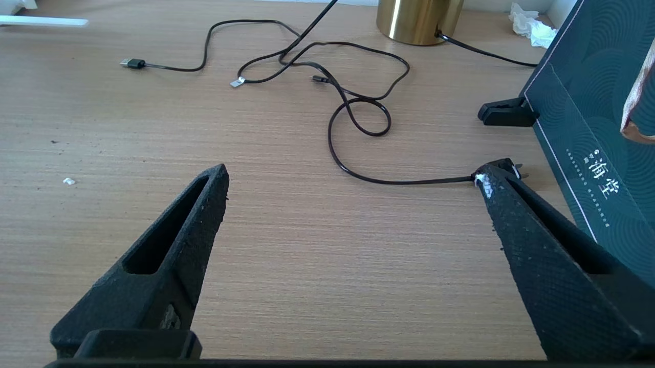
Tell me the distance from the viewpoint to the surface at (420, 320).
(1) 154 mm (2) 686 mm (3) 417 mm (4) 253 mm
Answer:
4
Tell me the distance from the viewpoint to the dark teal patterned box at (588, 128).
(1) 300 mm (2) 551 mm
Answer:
1
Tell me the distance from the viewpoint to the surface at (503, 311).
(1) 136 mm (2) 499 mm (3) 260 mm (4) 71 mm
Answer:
3
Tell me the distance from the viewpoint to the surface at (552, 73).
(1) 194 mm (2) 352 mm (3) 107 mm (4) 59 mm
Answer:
2
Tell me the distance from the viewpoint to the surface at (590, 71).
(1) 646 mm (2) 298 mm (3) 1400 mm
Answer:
2
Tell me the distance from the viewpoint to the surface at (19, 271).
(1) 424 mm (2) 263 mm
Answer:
2
